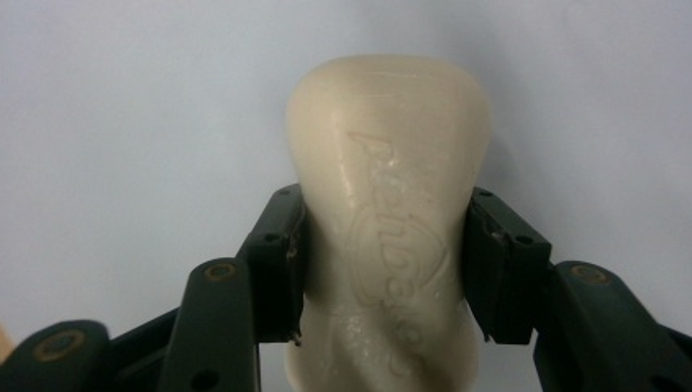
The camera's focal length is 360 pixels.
[request] Say the depth of the spot at pixel [566, 332]. (in centimeters) Just the number.
[reply] 6.0
[request] Say the depth of the spot at pixel [464, 360]. (in centimeters) Just the number.
[reply] 8.5
[request] Say the depth of the spot at pixel [607, 151]. (in centimeters) Just the number.
[reply] 14.8
